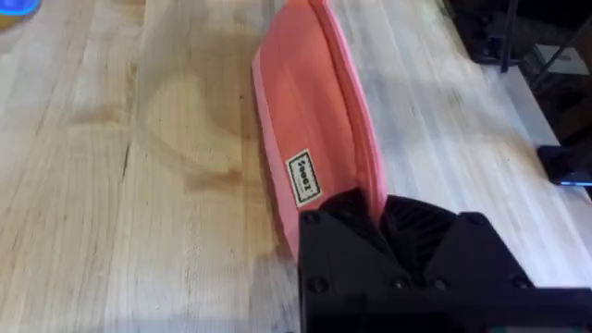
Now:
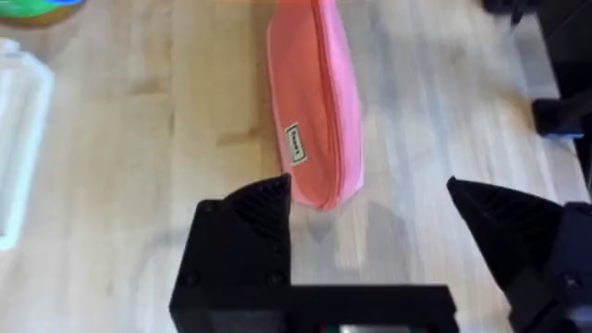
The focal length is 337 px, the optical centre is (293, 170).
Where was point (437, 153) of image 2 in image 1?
[453, 202]
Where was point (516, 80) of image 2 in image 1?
[516, 126]
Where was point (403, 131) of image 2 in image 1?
[413, 177]
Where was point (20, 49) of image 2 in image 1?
out of view
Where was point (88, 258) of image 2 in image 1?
out of view
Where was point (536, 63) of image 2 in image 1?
[531, 111]
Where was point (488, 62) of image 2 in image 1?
[486, 108]
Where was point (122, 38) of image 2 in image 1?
[68, 58]
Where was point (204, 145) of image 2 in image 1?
[168, 190]
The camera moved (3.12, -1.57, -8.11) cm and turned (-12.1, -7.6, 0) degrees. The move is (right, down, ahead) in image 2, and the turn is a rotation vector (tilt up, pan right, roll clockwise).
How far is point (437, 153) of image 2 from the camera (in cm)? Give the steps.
In image 1: (453, 202)
Lens distortion: small
Without the rotation = (453, 202) rotated by (12.1, 7.6, 0) degrees = (512, 130)
Parallax in x = 512 - 437 = 75 px
Pixels from centre = 512 - 293 = 219 px
Depth = (focal length · move right - pixels from centre · move ahead) / parallax = (337 · 3.12 - 219 · (-8.11)) / 75 = (1051.44 - (-1776.09)) / 75 = 2827.53 / 75 = 37.7 cm
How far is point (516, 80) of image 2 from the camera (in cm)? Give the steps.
In image 1: (516, 126)
Lens distortion: small
Without the rotation = (516, 126) rotated by (12.1, 7.6, 0) degrees = (603, 41)
Parallax in x = 603 - 516 = 87 px
Pixels from centre = 603 - 293 = 310 px
Depth = (focal length · move right - pixels from centre · move ahead) / parallax = (337 · 3.12 - 310 · (-8.11)) / 87 = (1051.44 - (-2514.1)) / 87 = 3565.54 / 87 = 41.0 cm
